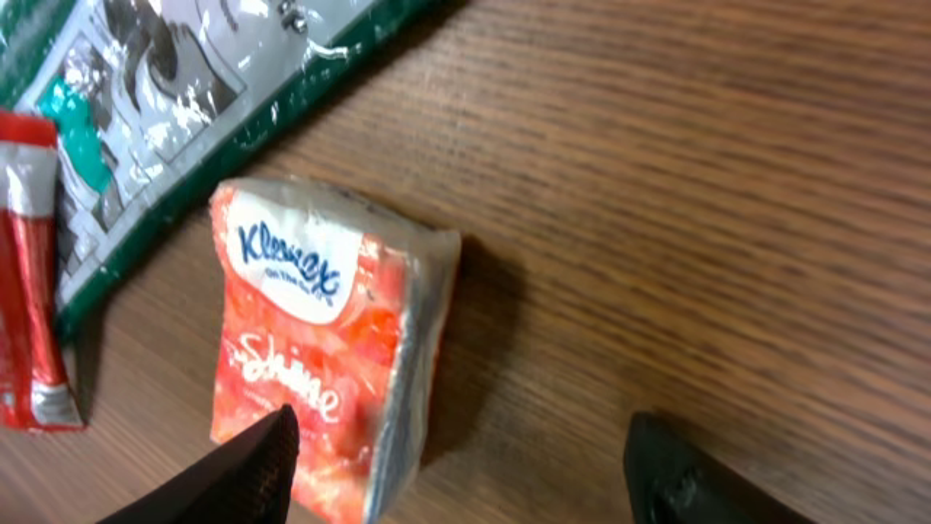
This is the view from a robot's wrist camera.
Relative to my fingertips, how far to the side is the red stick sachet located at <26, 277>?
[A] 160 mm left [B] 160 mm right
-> A
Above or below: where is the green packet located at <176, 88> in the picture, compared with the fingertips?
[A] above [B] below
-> A
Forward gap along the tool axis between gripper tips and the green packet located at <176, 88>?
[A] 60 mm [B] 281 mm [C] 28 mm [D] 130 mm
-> A
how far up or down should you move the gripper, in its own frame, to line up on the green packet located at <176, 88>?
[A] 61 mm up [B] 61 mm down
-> A
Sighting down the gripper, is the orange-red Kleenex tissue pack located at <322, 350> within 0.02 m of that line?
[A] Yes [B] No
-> B
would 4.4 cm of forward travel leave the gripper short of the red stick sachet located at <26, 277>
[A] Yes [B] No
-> A
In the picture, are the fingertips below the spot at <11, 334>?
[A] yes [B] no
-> A
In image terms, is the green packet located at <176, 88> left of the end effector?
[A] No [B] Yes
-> B
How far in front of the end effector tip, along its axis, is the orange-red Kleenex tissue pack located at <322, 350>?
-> 13 mm
